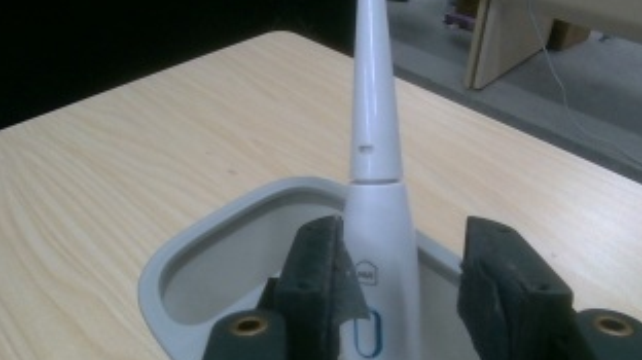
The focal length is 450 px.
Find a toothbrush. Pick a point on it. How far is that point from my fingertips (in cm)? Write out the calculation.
Where the fingertips would meet: pixel (396, 248), depth ≈ 11.2 cm
Toothbrush: pixel (381, 338), depth ≈ 11.0 cm
Ahead = object depth - fingertip depth = 11.0 - 11.2 = -0.2 cm
Right of the fingertips ≈ -0.4 cm
Down from the fingertips ≈ 2.2 cm
Straight-line distance = √(ahead² + right² + down²) = √((-0.2)² + (-0.4)² + 2.2²) = 2.2 cm
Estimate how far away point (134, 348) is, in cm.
23.6
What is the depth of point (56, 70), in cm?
63.8
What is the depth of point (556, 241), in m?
0.296
